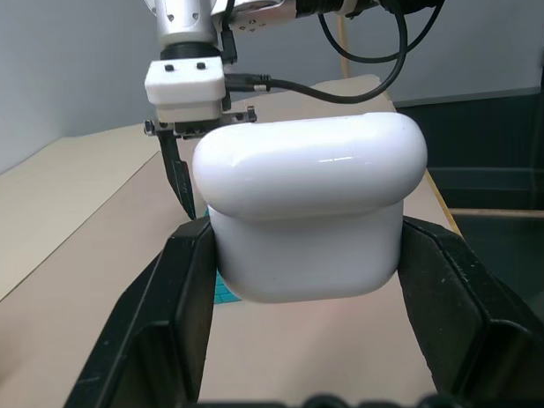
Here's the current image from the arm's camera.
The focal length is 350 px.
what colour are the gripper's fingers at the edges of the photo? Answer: black
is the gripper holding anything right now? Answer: yes, it has a glossy white case with a rounded lid between its fingers.
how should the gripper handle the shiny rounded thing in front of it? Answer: grip the sides gently but firmly, since it's smooth and could slip
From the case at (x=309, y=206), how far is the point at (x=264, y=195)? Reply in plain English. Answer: It comes to 1.0 cm.
